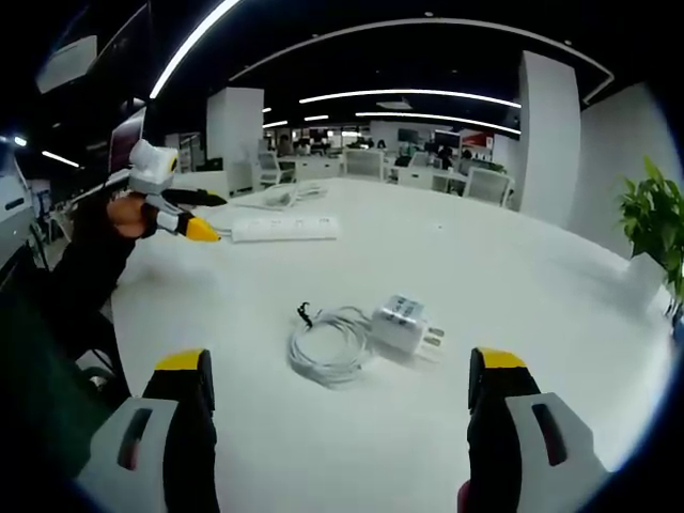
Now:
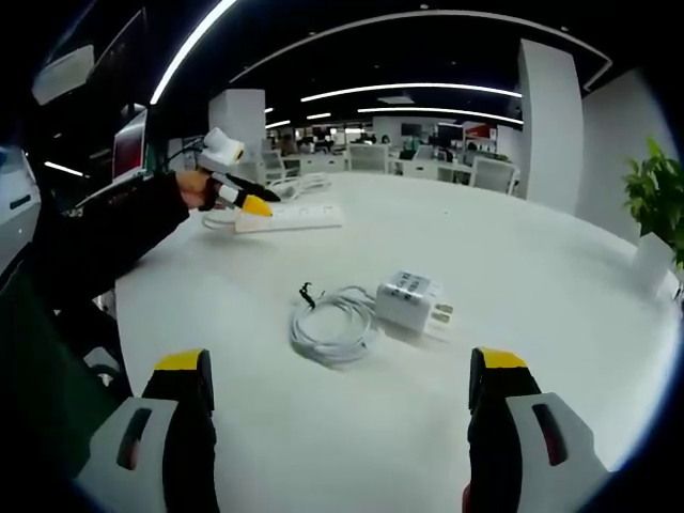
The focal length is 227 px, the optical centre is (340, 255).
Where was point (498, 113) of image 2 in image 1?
[496, 123]
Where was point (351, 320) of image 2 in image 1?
[346, 339]
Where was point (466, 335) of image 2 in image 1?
[458, 355]
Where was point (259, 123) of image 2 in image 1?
[256, 122]
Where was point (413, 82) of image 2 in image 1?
[412, 88]
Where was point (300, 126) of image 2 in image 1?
[298, 127]
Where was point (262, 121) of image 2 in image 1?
[259, 120]
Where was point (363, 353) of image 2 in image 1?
[359, 373]
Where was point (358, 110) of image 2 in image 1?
[356, 114]
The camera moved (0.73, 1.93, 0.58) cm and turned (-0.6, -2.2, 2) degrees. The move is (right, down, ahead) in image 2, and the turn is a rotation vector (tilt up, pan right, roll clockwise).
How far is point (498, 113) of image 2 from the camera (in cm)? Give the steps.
Match in image 1: (496, 123)
Lens distortion: too large to triangulate
Depth ≈ 328.7 cm
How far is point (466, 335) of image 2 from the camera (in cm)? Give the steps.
Match in image 1: (458, 355)
Lens distortion: too large to triangulate
Depth ≈ 17.3 cm
